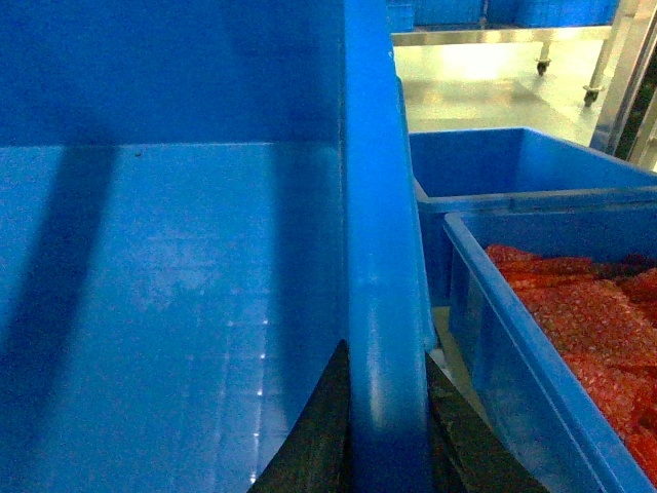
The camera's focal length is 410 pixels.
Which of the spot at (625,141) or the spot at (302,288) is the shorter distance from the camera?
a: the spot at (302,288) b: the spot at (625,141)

a

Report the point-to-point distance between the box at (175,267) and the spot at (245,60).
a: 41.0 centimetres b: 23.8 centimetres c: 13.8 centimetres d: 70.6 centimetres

c

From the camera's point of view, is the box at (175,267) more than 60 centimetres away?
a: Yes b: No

b

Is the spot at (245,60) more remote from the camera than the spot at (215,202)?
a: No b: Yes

a

